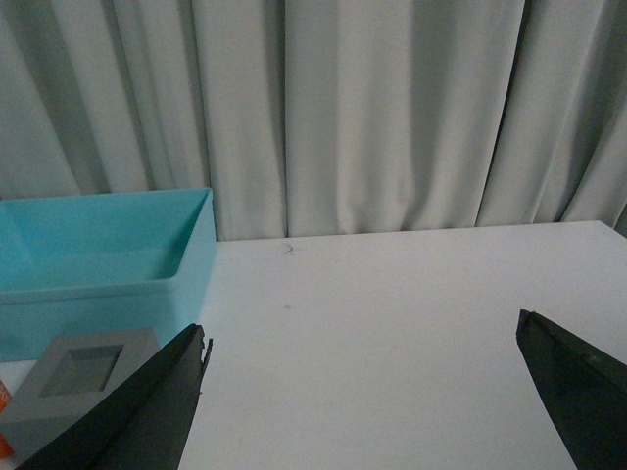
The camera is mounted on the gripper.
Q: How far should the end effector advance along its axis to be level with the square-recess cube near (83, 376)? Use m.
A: about 0.160 m
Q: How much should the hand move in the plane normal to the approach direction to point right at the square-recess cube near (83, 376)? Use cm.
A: 21.3 cm to the left and 20.8 cm down
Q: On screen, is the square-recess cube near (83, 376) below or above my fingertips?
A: below
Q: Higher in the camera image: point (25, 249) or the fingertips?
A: point (25, 249)
